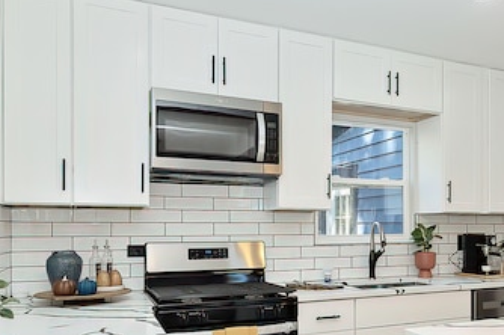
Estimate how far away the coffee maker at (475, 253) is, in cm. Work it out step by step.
Endpoints: (475, 233), (475, 274)
Real span ≈ 31.5 cm
Apparent span = 274 − 233 = 41 px
Focal length ≈ 510 px
Depth = focal length × real span ÷ apparent span = 510 × 31.5 ÷ 41 = 391.8 cm
